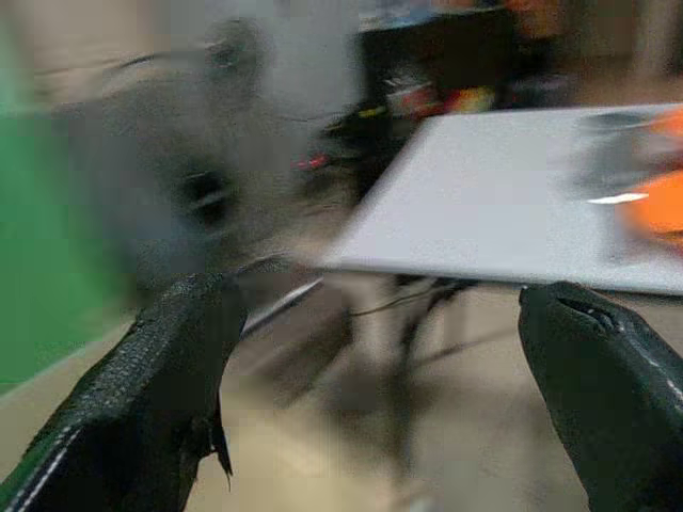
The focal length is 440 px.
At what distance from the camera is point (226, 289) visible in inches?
3.58

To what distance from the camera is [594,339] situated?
7.4 cm

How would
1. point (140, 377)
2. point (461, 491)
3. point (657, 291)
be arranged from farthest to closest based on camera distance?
point (461, 491) → point (657, 291) → point (140, 377)

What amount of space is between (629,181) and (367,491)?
2.688 feet

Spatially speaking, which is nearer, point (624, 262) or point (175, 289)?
point (175, 289)

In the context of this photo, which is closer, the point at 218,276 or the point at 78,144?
the point at 218,276

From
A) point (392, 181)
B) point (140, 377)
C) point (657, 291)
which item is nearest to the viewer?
point (140, 377)

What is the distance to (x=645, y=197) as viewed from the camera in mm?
499

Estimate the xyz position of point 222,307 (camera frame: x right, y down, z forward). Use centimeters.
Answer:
(-2.5, 1.0, 8.7)

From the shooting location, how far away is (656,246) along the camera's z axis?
1.379ft

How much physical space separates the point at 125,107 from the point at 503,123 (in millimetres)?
751

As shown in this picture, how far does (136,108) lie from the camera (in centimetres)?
84.5

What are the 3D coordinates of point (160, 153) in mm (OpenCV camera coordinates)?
(-363, -202, 851)

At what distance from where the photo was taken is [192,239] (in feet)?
2.81

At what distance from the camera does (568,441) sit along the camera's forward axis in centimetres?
8.0

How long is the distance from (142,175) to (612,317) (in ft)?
2.94

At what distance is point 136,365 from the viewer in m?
0.06

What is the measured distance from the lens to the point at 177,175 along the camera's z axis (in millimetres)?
856

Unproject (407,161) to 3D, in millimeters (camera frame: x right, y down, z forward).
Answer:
(110, -168, 778)

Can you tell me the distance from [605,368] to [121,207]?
0.90 metres

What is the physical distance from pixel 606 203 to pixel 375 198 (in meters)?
0.30

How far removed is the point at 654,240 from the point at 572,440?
442mm
